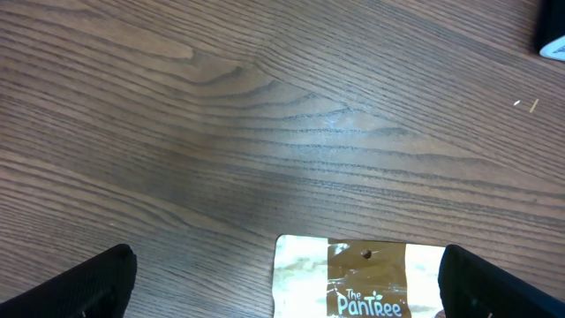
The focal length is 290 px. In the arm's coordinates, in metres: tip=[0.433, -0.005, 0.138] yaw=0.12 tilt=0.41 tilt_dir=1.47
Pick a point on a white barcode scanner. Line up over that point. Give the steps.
White barcode scanner: pixel (550, 34)
Spot straight below the gripper: (266, 190)
Gap right in the picture ≈ 0.234 m
Gap up in the picture ≈ 0.131 m
Picture right, in the arm's axes = (cos(yaw), sin(yaw)) = (cos(0.12), sin(0.12)) = (0.993, 0.120)
Picture up, in the arm's axes = (-sin(yaw), cos(yaw)) = (-0.120, 0.993)
Move = gap right × picture right + gap up × picture up = 0.234 × (0.993, 0.120) + 0.131 × (-0.120, 0.993) = (0.217, 0.158) m
Goal = tip + move = (0.433, -0.005) + (0.217, 0.158) = (0.650, 0.153) m
Distance to move = √(0.217² + 0.158²) = 0.268 m
Lined up before the move (within 0.02 m)? 0.268 ≥ 0.02, so no
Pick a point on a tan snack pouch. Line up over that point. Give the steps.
Tan snack pouch: pixel (344, 278)
Spot straight below the gripper: (266, 190)
Gap right in the picture ≈ 0.070 m
Gap up in the picture ≈ -0.080 m
Picture right, in the arm's axes = (cos(yaw), sin(yaw)) = (cos(0.12), sin(0.12)) = (0.993, 0.120)
Picture up, in the arm's axes = (-sin(yaw), cos(yaw)) = (-0.120, 0.993)
Move = gap right × picture right + gap up × picture up = 0.070 × (0.993, 0.120) + (-0.080) × (-0.120, 0.993) = (0.079, -0.071) m
Goal = tip + move = (0.433, -0.005) + (0.079, -0.071) = (0.512, -0.076) m
Distance to move = √(0.079² + (-0.071)²) = 0.106 m
Lined up before the move (within 0.02 m)? 0.106 ≥ 0.02, so no
